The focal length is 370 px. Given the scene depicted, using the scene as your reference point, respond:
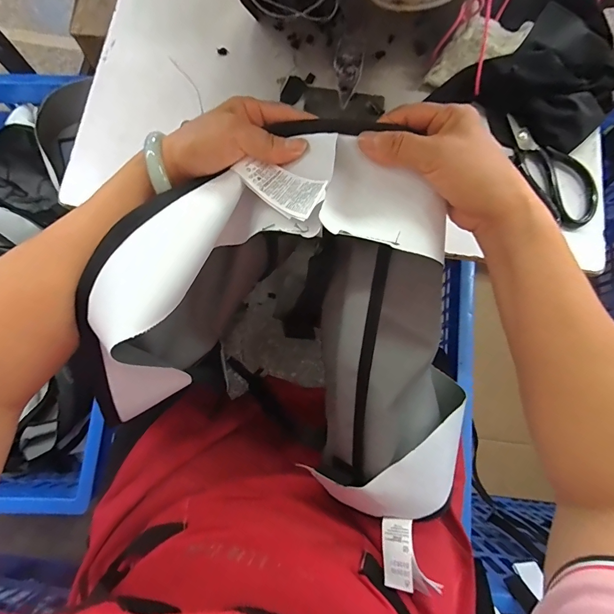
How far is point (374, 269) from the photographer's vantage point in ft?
0.995

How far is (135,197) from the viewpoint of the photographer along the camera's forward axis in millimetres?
275

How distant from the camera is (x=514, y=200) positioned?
0.816 feet

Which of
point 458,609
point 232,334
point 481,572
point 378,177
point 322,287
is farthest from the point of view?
point 232,334

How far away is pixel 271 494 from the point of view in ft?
1.367

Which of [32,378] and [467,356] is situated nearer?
[32,378]

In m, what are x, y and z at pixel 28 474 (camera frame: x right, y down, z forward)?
(-0.554, 0.333, 0.728)

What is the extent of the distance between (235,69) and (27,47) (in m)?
1.318

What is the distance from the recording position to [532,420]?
0.286 metres

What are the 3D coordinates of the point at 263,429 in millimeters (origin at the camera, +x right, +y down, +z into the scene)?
(-59, 166, 495)

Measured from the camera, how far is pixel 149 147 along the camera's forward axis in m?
0.279

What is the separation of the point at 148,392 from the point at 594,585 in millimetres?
346

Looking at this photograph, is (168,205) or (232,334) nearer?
(168,205)

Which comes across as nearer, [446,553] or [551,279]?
[551,279]

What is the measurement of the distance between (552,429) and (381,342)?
0.459 ft

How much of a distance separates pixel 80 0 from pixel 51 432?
1024mm

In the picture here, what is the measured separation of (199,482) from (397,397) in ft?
0.843

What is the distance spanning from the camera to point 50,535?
3.105ft

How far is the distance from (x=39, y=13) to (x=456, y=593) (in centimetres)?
205.9

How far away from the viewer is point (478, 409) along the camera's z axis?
101.9cm

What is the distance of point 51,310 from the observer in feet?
0.877

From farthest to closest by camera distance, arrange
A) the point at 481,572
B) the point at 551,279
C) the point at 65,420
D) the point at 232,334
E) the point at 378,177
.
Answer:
1. the point at 232,334
2. the point at 65,420
3. the point at 481,572
4. the point at 378,177
5. the point at 551,279

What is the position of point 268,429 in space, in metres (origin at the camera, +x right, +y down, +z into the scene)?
(-0.053, 0.166, 0.498)
